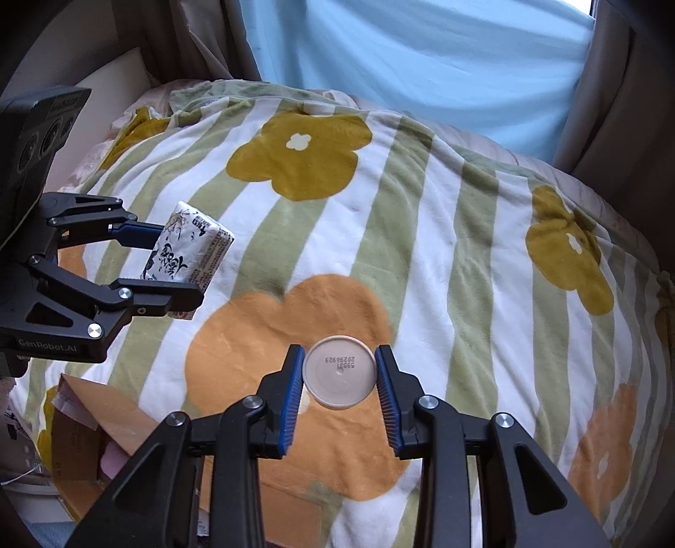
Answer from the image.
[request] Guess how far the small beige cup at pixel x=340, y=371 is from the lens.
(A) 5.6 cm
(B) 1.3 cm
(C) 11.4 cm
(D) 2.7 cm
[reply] C
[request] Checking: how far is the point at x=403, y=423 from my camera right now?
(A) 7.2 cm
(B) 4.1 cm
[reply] A
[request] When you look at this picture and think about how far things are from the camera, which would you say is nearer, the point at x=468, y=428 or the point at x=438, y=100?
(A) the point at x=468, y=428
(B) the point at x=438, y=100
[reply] A
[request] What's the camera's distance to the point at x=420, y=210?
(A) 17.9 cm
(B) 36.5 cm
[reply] B
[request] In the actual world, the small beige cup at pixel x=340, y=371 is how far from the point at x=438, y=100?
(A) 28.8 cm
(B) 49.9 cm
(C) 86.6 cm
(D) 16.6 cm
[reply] C
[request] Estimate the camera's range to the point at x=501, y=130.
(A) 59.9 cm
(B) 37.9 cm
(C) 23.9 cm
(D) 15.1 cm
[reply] A
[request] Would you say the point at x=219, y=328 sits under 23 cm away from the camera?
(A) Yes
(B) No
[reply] B
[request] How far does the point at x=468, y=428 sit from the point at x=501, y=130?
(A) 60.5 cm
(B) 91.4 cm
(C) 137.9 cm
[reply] B
